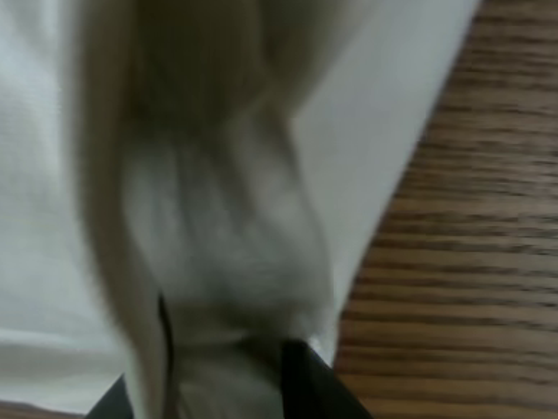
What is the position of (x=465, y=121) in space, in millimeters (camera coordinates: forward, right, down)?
(78, 30, -14)

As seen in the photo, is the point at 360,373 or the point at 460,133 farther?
the point at 360,373

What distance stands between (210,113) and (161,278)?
0.04 metres

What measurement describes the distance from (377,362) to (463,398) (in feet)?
0.07

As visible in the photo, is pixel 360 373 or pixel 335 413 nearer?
pixel 335 413

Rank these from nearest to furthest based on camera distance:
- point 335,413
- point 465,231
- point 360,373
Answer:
point 335,413
point 465,231
point 360,373

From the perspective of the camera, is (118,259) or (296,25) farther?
(118,259)

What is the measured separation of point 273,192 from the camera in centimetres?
8.5

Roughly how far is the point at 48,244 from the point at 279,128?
5.7 centimetres

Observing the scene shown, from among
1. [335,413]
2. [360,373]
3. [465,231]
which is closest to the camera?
[335,413]

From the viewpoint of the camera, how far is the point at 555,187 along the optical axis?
8.3 cm

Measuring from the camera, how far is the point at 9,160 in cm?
8.7

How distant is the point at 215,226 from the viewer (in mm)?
88

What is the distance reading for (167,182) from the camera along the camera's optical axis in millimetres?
85

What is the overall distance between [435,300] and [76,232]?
75 millimetres

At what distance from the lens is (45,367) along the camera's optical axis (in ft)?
0.40

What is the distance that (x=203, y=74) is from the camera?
75mm

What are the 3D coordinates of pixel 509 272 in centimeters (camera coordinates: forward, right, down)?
(9.4, 4.4, 1.2)

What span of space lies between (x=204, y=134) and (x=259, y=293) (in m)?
0.03

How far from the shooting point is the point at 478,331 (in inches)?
4.06

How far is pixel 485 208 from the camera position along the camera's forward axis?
87mm

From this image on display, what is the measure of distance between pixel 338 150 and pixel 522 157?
3.0cm

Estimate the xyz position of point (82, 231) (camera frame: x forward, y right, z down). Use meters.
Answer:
(0.093, -0.040, 0.004)
